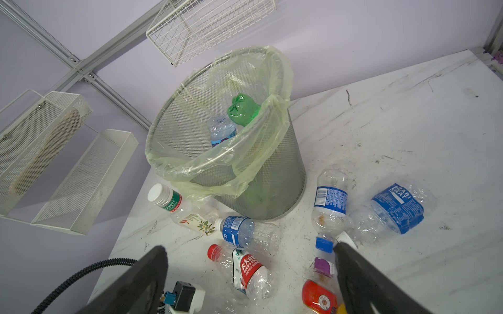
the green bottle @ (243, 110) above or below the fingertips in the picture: above
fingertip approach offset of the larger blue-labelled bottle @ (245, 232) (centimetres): 20
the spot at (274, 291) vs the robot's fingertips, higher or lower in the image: lower
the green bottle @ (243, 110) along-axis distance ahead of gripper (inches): 12
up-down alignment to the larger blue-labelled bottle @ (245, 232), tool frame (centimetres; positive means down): 23
